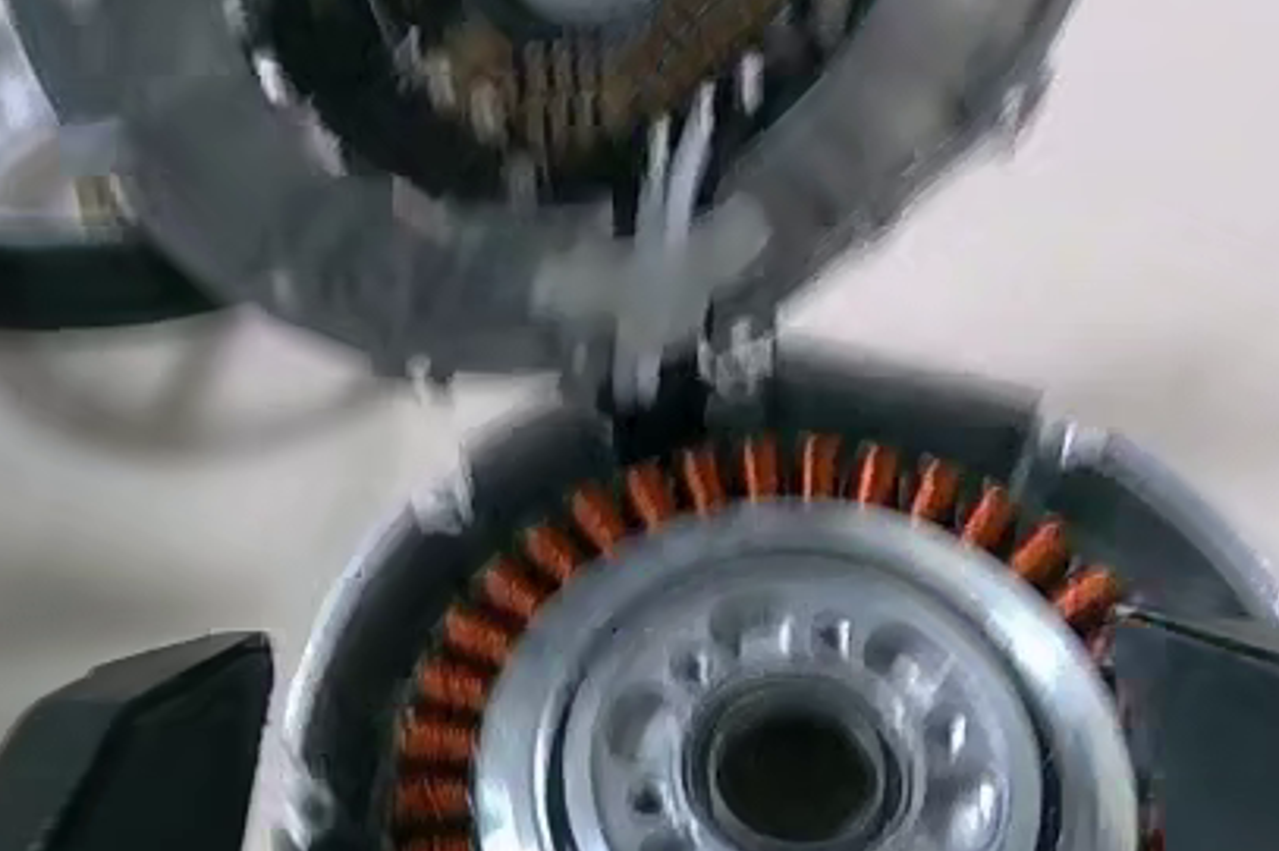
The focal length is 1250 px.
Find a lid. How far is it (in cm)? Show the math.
Pixel: (510, 70)
Edge pixels: (39, 75), (1041, 75)
Span in pixels = 1041 - 39 = 1002 px
Physical span ~ 8.7 cm
Distance = focal length * physical span / span in pixels = 1250 * 8.7 / 1002 = 10.9 cm
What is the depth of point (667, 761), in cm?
11.5
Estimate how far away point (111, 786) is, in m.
0.07
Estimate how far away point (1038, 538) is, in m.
0.12
